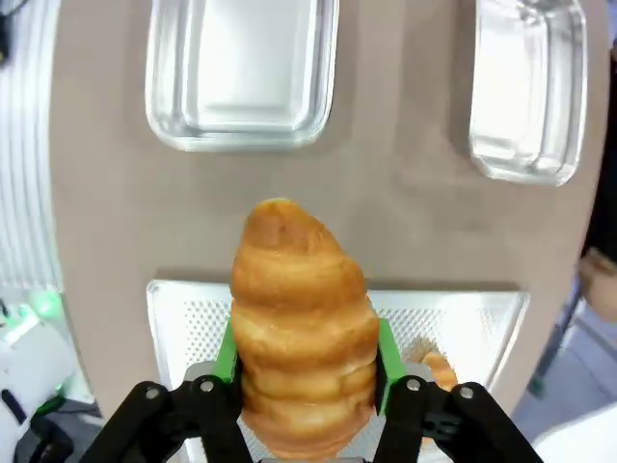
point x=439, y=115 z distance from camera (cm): 28
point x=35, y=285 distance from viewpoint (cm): 45
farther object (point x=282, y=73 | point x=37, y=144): point x=37, y=144
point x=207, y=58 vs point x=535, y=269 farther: point x=535, y=269
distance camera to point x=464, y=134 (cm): 28
